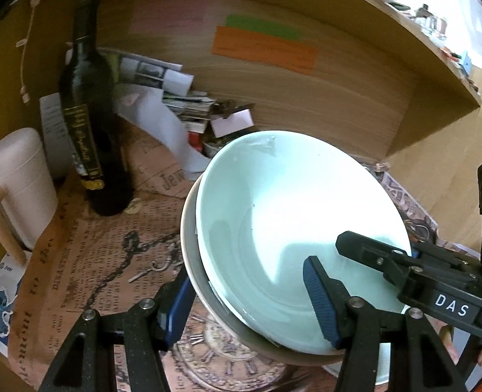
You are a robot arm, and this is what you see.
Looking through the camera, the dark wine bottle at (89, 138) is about 18.9 cm away.
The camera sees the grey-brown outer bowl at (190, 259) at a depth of 9.0 cm.
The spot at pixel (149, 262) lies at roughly 21.5 cm from the camera.
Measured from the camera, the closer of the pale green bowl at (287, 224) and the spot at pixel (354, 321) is the spot at pixel (354, 321).
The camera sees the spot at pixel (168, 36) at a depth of 30.5 cm.
